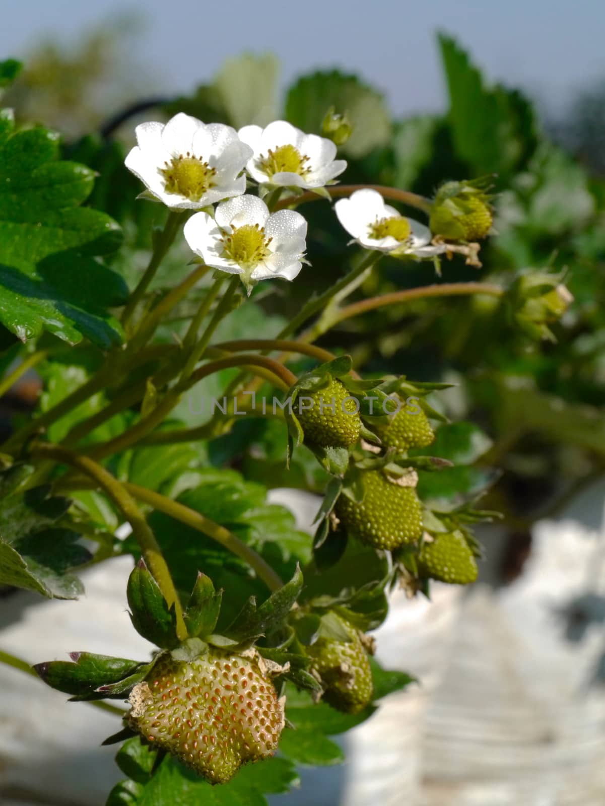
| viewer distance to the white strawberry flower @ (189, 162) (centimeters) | 26.7 |
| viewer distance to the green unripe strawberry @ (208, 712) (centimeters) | 24.2 |
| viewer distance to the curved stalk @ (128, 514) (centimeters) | 27.1 |
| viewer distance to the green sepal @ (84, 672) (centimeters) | 23.9 |
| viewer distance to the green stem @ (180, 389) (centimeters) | 27.4 |
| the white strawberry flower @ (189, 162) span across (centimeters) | 2.3 |
